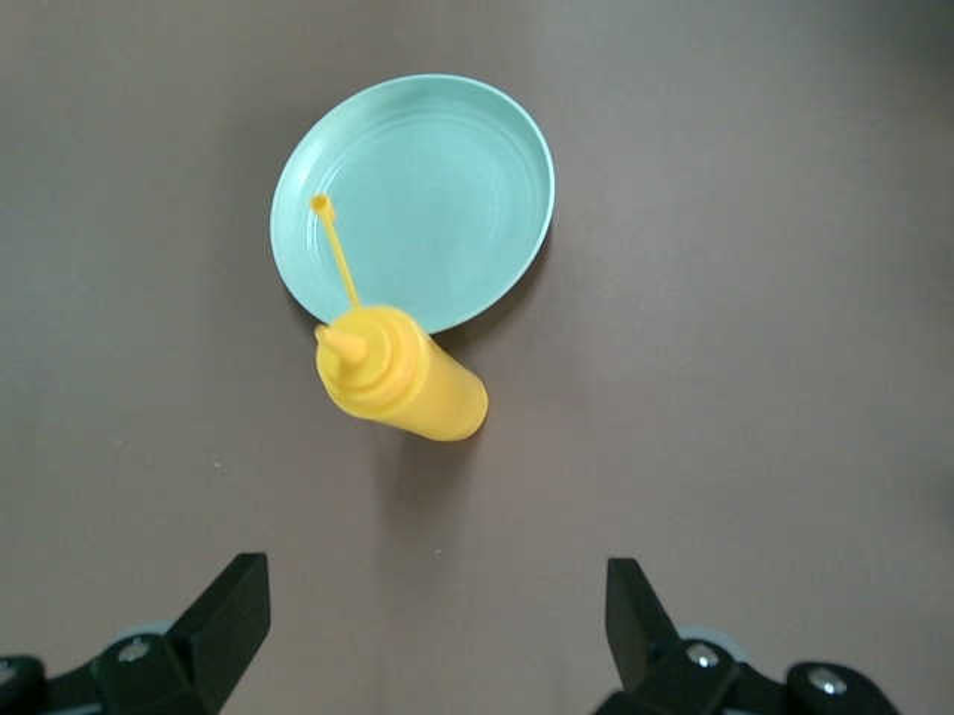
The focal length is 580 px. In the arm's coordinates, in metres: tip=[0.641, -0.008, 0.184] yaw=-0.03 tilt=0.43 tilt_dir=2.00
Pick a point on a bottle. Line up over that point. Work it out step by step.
Bottle: pixel (404, 388)
Going straight down, the gripper lands at: (522, 541)
Gap right in the picture ≈ -0.029 m
Gap up in the picture ≈ 0.065 m
Picture right, in the arm's axes = (cos(yaw), sin(yaw)) = (cos(-0.03), sin(-0.03)) = (1.000, -0.030)
Picture up, in the arm's axes = (-sin(yaw), cos(yaw)) = (0.030, 1.000)
Move = gap right × picture right + gap up × picture up = -0.029 × (1.000, -0.030) + 0.065 × (0.030, 1.000) = (-0.027, 0.066) m
Goal = tip + move = (0.641, -0.008) + (-0.027, 0.066) = (0.614, 0.058) m
Length of the move = √((-0.027)² + 0.066²) = 0.071 m
Lined up to begin with (within 0.02 m)? 0.071 ≥ 0.02, so no
